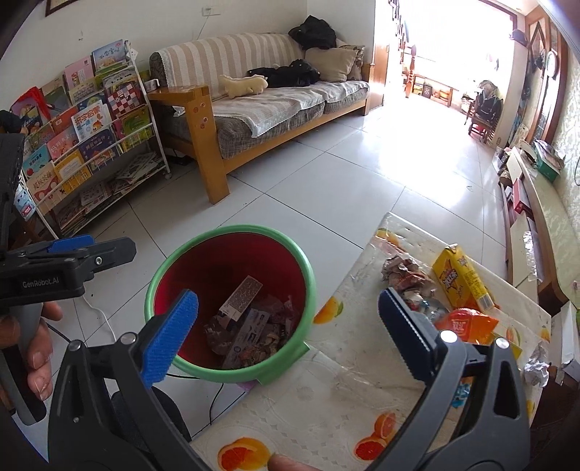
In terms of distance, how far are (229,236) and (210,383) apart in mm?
540

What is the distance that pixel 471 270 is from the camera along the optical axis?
0.842 feet

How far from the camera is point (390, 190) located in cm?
118.6

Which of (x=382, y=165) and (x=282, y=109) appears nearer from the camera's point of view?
(x=282, y=109)

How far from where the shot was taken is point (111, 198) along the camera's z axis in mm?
1053

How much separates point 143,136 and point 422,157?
6.509 feet

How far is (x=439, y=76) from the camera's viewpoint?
9.472 feet

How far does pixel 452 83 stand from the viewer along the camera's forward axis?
2.781 m

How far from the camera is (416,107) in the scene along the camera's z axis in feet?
8.536

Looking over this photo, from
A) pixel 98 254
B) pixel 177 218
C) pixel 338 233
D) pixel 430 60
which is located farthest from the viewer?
pixel 430 60

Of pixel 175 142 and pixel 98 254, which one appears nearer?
pixel 98 254

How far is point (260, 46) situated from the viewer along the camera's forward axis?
131.0 cm

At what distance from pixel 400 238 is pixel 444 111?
3999 millimetres

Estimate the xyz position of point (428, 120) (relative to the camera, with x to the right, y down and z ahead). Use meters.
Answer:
(1.811, -1.388, 2.231)

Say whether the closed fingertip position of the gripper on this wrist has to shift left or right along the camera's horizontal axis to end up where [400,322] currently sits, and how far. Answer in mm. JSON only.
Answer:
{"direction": "right", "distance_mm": 49}

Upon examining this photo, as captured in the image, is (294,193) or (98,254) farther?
(294,193)

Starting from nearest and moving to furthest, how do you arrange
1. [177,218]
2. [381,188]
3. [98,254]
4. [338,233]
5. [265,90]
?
[98,254] < [338,233] < [177,218] < [381,188] < [265,90]

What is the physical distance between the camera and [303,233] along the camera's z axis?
0.974 m

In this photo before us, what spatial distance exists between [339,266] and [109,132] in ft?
4.442

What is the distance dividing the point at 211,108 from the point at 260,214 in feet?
1.791

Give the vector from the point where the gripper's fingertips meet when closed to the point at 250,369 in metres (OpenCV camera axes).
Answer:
(-0.043, 0.121, 0.079)

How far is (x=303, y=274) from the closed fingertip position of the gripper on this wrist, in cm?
16.7

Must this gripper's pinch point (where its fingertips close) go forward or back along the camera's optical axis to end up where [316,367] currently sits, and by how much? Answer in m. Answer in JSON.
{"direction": "forward", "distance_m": 0.111}

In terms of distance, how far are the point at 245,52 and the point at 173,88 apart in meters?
0.742

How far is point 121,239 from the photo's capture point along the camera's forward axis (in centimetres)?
12.6

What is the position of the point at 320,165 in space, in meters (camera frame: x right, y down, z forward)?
(0.202, -0.383, 1.346)

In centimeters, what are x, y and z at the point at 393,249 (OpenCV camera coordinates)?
(18.5, 3.9, 36.3)
